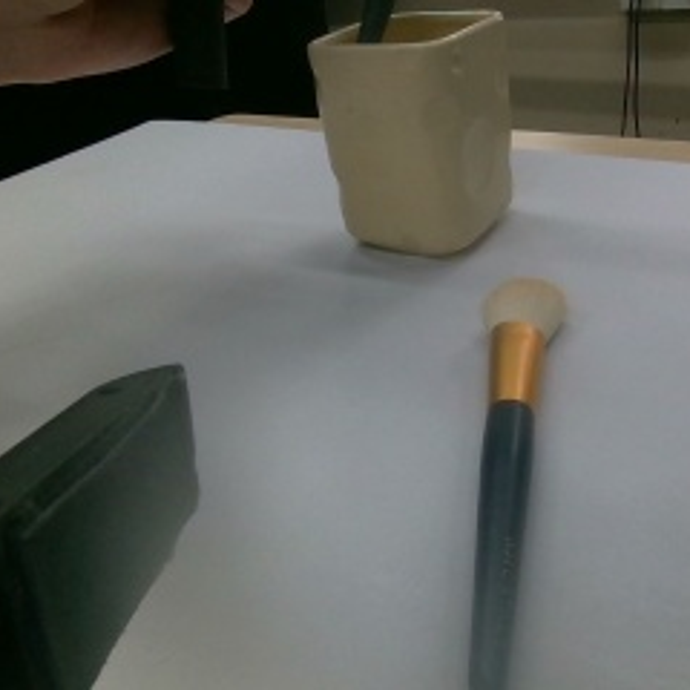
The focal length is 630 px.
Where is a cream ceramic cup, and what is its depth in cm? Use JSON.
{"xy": [412, 90], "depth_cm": 28.2}
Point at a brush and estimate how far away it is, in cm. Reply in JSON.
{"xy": [527, 303], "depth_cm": 25.9}
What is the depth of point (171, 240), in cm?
40.2
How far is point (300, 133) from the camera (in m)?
0.56
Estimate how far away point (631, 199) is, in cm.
37.0
